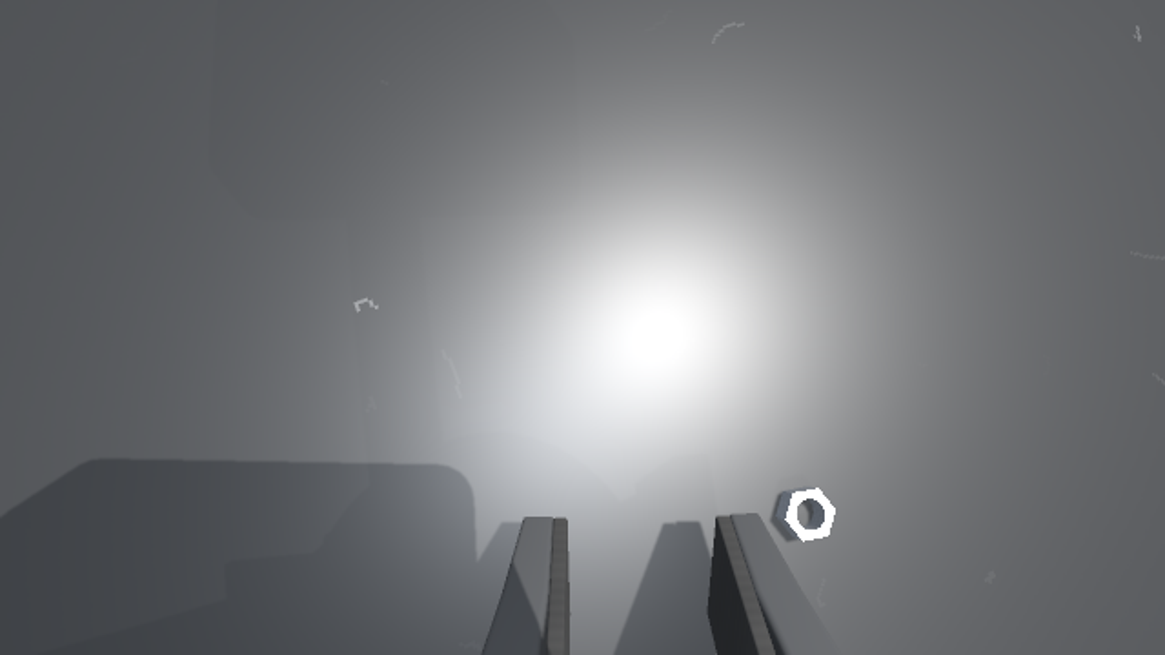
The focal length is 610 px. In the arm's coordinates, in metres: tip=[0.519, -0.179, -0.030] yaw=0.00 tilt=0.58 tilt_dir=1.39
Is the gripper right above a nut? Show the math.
Nut: at (818, 519)
Going straight down, the gripper lands at: (628, 553)
Error right in the image ≈ 0.040 m
Error up in the image ≈ 0.006 m
Image right, in the arm's axes = (cos(yaw), sin(yaw)) = (cos(0.00), sin(0.00)) = (1.000, 0.000)
Image up, in the arm's axes = (-sin(yaw), cos(yaw)) = (0.000, 1.000)
Move = error right * image right + error up * image up = 0.040 * (1.000, 0.000) + 0.006 * (0.000, 1.000) = (0.040, 0.006) m
New position = tip + move = (0.519, -0.179) + (0.040, 0.006) = (0.559, -0.173) m
Length of the move = sqrt(0.040^2 + 0.006^2) = 0.040 m
Lined up (within 0.02 m)? 0.040 >= 0.02, so no
